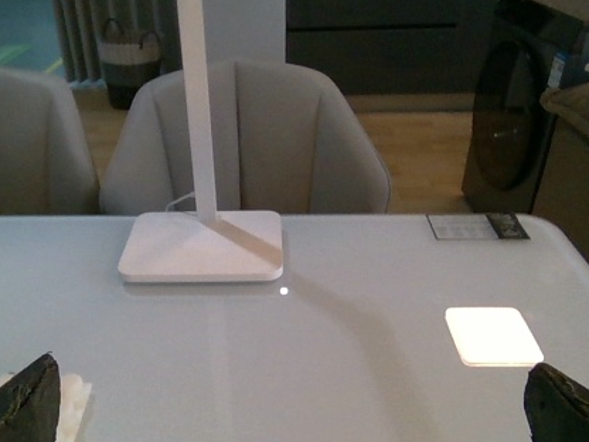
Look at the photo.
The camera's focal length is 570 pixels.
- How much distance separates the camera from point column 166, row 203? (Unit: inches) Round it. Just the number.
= 41
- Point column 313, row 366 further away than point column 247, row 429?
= yes
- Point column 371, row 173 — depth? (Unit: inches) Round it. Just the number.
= 40
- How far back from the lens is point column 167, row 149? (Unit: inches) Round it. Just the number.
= 42
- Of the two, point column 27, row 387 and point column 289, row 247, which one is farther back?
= point column 289, row 247
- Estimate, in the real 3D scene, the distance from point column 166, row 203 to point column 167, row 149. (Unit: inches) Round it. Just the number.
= 4
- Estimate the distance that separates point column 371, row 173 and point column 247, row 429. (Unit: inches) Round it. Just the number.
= 23
